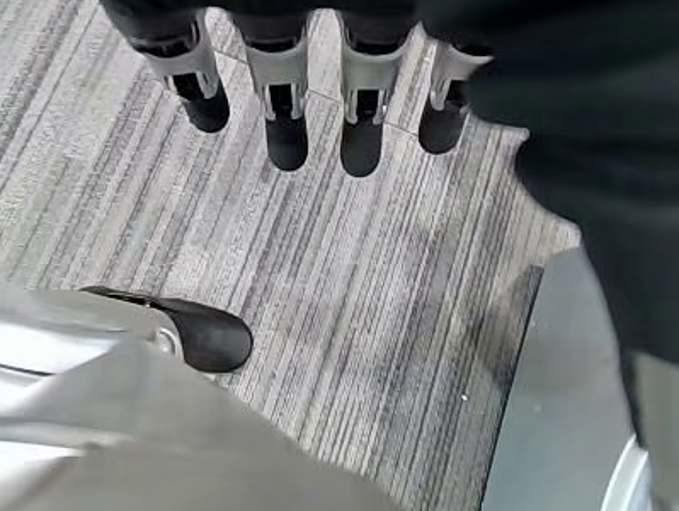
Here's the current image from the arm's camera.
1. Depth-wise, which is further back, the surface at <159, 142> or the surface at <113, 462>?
the surface at <159, 142>
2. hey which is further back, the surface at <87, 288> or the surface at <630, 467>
the surface at <87, 288>
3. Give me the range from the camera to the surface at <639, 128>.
about 53 millimetres
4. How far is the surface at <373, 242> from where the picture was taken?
about 567 millimetres
